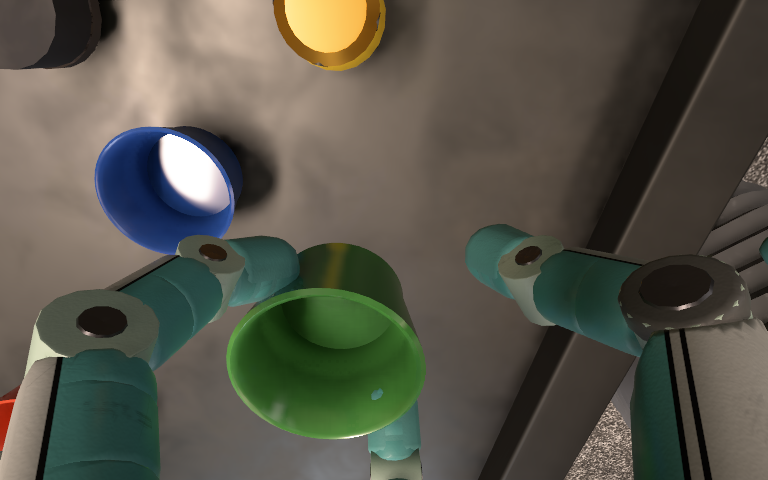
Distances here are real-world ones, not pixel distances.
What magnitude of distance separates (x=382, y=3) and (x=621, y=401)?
2.037 feet

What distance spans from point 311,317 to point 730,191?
0.914 ft

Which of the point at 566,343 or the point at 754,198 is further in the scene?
the point at 754,198

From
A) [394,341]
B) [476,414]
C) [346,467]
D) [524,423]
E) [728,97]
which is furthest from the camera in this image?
[346,467]

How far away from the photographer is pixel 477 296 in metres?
0.335

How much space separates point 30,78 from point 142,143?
80 millimetres

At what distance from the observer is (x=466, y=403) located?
38.5 centimetres

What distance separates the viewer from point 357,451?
0.408 m

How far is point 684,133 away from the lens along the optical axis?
248 millimetres

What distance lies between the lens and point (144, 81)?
0.260m

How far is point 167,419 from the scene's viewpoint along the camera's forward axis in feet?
1.253

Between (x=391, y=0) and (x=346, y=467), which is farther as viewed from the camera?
(x=346, y=467)

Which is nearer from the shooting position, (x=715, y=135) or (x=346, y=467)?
(x=715, y=135)

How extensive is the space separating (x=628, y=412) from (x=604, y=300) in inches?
23.69

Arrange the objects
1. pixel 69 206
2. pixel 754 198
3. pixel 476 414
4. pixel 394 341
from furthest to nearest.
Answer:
pixel 754 198, pixel 476 414, pixel 69 206, pixel 394 341

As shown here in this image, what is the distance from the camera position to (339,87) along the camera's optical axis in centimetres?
26.4

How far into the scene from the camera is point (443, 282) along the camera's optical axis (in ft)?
1.077

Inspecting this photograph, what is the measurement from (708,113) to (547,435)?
0.893ft

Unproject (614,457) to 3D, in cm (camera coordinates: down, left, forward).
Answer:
(85.5, -90.6, 162.4)

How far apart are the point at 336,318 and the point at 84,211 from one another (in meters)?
0.242

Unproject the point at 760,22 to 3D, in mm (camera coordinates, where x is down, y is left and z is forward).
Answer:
(-118, -204, 224)

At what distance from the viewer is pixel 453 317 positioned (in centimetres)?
34.3

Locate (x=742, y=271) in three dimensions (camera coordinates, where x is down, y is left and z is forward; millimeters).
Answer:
(32, -370, 426)
